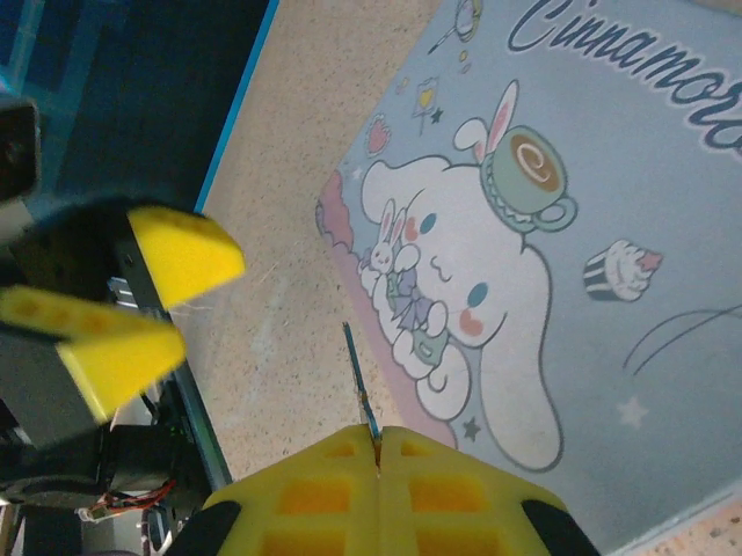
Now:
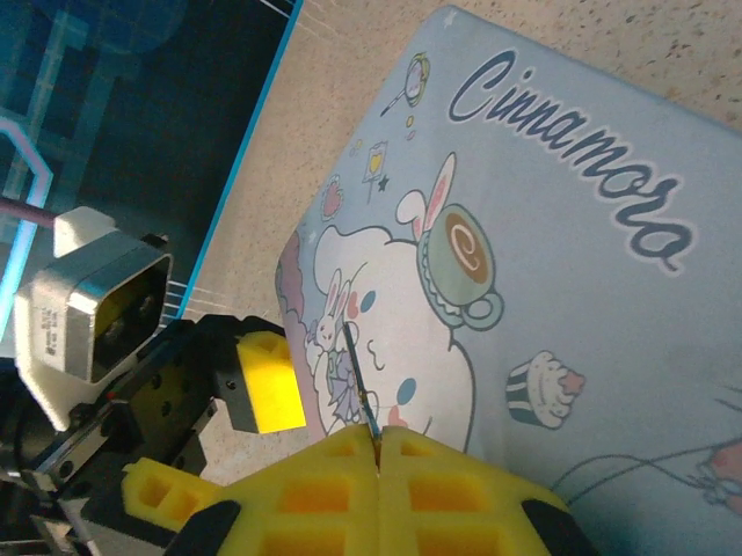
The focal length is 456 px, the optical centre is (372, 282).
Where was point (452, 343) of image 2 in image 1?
[525, 246]
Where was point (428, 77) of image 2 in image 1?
[481, 12]
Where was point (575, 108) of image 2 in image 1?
[645, 29]
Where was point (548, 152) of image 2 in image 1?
[618, 70]
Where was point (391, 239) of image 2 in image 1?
[450, 165]
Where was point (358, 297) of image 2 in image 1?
[417, 221]
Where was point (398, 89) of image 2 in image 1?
[447, 27]
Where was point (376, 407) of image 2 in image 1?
[445, 315]
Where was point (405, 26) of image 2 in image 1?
out of view
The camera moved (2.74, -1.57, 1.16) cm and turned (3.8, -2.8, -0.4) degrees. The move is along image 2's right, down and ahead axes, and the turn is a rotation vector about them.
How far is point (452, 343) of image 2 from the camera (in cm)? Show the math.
Match in image 1: (525, 246)
Lens distortion: small
Corrected for the turn = (525, 246) rotated by (-3.8, 2.8, 0.4) degrees = (550, 277)
Shift in x = 550 − 452 = 98 px
Pixels from centre = 550 − 372 = 178 px
Depth = (focal length × move right − pixels from centre × move ahead) / shift = (456 × 2.74 − 178 × 1.16) / 98 = (1249.44 − 206.48) / 98 = 1042.96 / 98 = 10.6 cm
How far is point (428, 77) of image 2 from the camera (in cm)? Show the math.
Match in image 1: (481, 12)
Lens distortion: small
Corrected for the turn = (481, 12) rotated by (-3.8, 2.8, 0.4) degrees = (502, 49)
Shift in x = 502 − 428 = 74 px
Pixels from centre = 502 − 372 = 130 px
Depth = (focal length × move right − pixels from centre × move ahead) / shift = (456 × 2.74 − 130 × 1.16) / 74 = (1249.44 − 150.8) / 74 = 1098.64 / 74 = 14.8 cm
